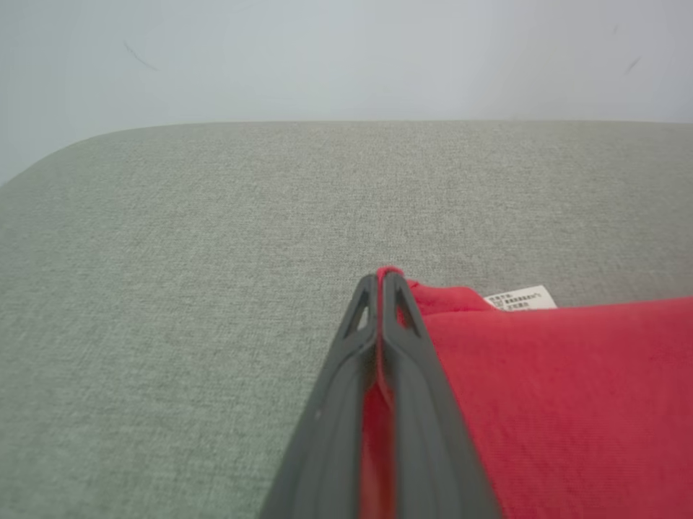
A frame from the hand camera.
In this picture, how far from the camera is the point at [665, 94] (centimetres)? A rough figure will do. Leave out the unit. 39
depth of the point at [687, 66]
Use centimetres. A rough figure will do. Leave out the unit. 36
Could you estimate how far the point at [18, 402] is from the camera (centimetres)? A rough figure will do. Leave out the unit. 13
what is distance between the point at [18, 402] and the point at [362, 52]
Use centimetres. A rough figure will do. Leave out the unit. 44
